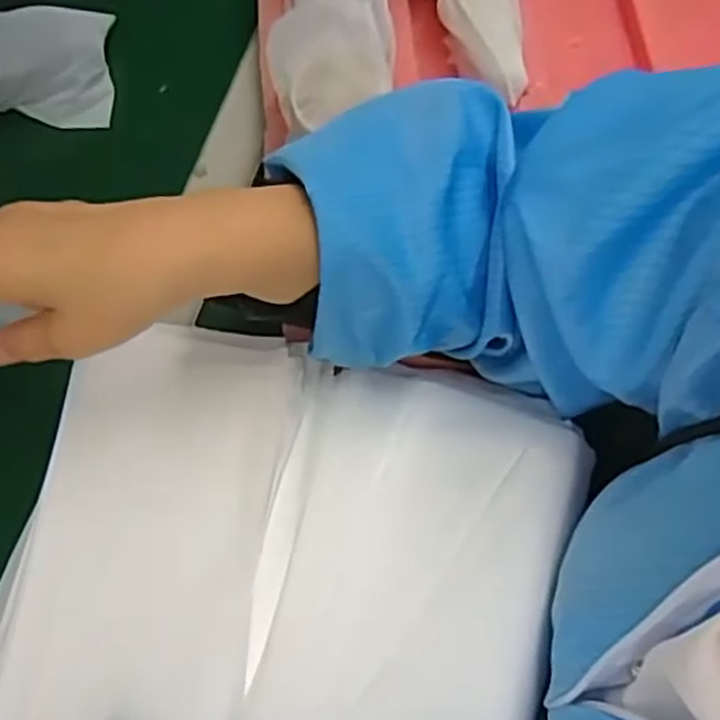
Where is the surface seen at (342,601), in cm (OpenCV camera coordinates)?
(-1.1, 12.2, 37.6)

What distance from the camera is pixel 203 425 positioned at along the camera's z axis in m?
0.408

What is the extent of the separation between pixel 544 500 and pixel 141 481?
0.209 m

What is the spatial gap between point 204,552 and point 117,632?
0.057 metres

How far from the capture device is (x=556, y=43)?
0.564m

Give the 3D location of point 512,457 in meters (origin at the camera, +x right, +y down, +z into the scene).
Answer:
(0.075, 0.053, 0.411)

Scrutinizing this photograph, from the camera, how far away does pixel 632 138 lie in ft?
1.019

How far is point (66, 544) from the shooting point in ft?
1.216

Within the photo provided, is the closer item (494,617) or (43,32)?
(494,617)

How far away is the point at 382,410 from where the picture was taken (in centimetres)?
41.4

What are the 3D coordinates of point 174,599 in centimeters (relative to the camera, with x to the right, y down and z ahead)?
(-9.5, 12.1, 36.6)

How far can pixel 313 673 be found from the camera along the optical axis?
1.181ft

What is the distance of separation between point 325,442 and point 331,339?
0.184 feet

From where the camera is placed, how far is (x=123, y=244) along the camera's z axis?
31.0 centimetres

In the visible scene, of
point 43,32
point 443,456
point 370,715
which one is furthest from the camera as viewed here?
point 43,32

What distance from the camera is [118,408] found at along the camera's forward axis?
0.404 metres

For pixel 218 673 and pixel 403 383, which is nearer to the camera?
pixel 218 673

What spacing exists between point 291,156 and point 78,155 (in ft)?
0.775

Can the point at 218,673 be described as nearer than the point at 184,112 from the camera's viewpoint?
Yes

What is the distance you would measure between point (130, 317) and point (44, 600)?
0.154 metres

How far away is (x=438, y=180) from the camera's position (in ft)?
1.200

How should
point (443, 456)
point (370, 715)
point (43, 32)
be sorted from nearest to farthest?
point (370, 715)
point (443, 456)
point (43, 32)

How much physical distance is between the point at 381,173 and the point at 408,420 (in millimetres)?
128
